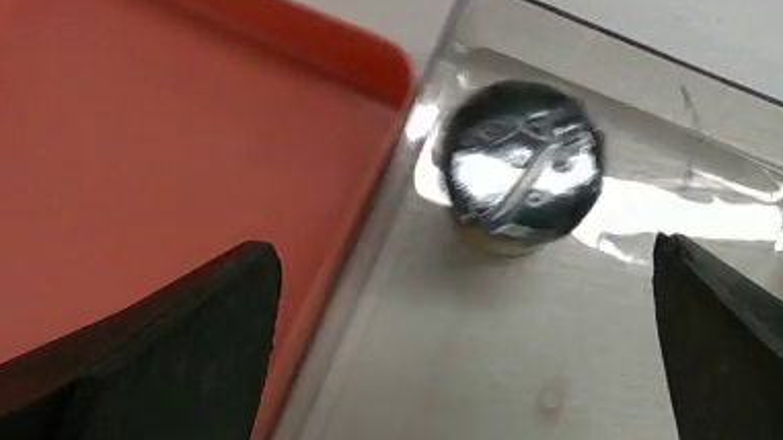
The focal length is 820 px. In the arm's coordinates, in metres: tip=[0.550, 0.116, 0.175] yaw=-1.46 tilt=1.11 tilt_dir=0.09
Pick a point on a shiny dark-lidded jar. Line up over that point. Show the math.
Shiny dark-lidded jar: at (525, 165)
Where the gripper would land: (466, 300)
Offset right in the picture ≈ 0.014 m
Offset up in the picture ≈ 0.025 m
Picture right, in the arm's axes = (cos(yaw), sin(yaw)) = (cos(-1.46), sin(-1.46)) = (0.111, -0.994)
Picture up, in the arm's axes = (-sin(yaw), cos(yaw)) = (0.994, 0.111)
Move = offset right × picture right + offset up × picture up = 0.014 × (0.111, -0.994) + 0.025 × (0.994, 0.111) = (0.026, -0.011) m
Goal = tip + move = (0.550, 0.116) + (0.026, -0.011) = (0.576, 0.105) m
Distance to move = √(0.026² + (-0.011)²) = 0.028 m
Lined up to begin with (within 0.02 m)? 0.028 ≥ 0.02, so no
